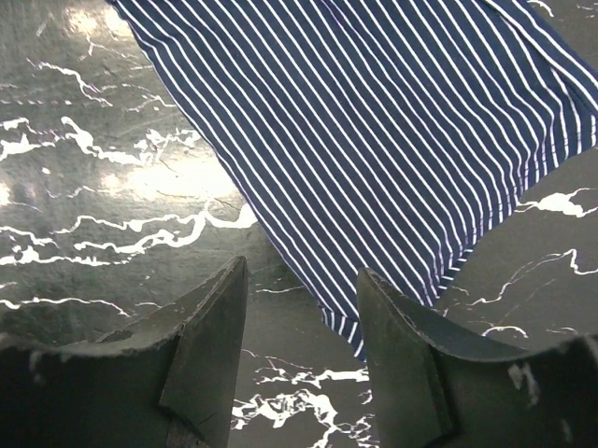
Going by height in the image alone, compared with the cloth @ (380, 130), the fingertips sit lower.
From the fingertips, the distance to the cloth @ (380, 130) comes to 0.10 m.
